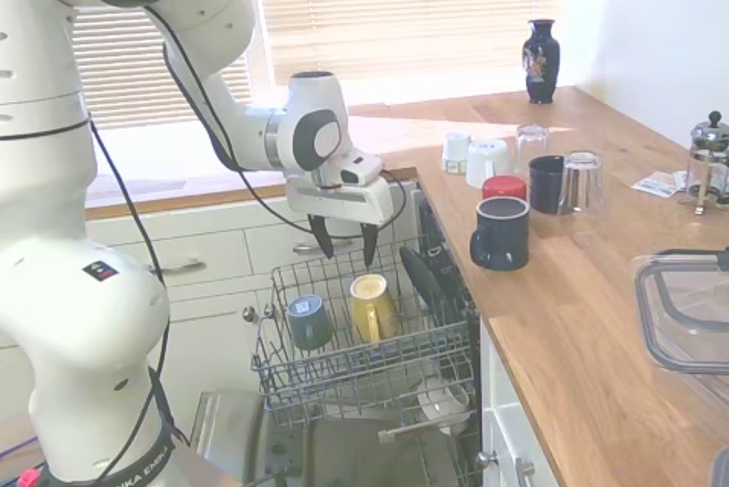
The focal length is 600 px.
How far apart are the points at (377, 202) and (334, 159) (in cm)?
9.7
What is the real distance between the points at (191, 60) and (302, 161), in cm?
21.0
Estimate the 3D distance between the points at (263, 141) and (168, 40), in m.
0.20
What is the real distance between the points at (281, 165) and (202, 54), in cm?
21.9
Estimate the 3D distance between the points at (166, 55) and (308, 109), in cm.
20.3
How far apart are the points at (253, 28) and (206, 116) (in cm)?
18.4
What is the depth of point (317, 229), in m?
1.08
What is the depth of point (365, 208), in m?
0.99
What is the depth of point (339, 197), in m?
1.01
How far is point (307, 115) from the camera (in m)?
0.86
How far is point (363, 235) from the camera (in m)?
1.03
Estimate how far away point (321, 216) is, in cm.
106.5
